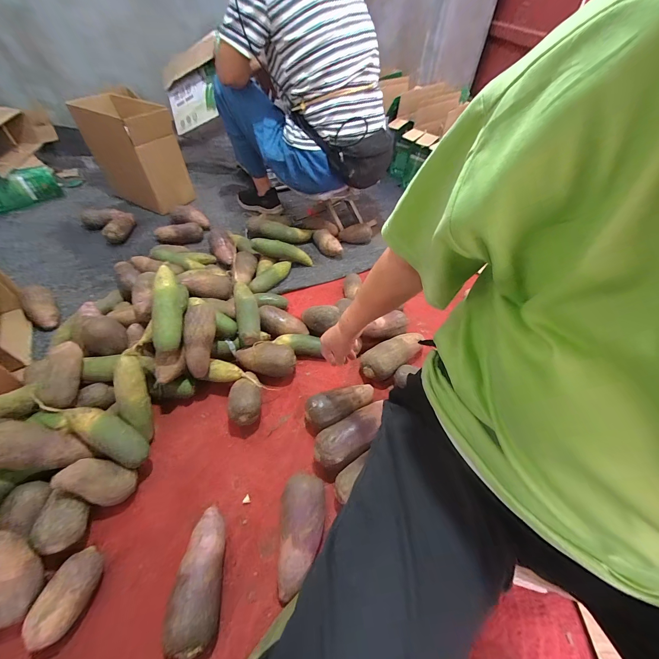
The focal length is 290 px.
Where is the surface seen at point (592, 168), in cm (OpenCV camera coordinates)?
(12.3, -7.6, 13.7)

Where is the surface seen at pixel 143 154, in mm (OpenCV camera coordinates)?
(-740, -696, 1162)

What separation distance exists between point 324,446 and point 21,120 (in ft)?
6.353

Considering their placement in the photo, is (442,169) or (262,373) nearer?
(442,169)

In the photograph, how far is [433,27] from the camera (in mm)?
1864

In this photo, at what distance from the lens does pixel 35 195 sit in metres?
1.315

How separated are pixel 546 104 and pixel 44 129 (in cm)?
209.7

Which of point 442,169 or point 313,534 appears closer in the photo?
point 442,169

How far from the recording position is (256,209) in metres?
1.272

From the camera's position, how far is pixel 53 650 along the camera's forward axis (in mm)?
448

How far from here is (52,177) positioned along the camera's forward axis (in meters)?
1.329

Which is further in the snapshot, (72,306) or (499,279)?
(72,306)

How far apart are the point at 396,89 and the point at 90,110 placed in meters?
1.421

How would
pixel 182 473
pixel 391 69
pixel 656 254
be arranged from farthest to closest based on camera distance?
1. pixel 391 69
2. pixel 182 473
3. pixel 656 254

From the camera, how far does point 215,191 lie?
151.3cm

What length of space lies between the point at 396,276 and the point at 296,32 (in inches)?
31.48

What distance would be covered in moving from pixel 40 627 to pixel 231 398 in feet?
1.329

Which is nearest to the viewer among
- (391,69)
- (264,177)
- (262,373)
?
(262,373)

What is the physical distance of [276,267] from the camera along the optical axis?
98.5cm

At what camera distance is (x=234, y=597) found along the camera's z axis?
490 mm

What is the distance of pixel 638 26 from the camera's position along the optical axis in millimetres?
113

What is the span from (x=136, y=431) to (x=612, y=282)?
28.24 inches

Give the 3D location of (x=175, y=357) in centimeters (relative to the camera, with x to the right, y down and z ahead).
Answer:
(-34.9, 6.3, 66.4)
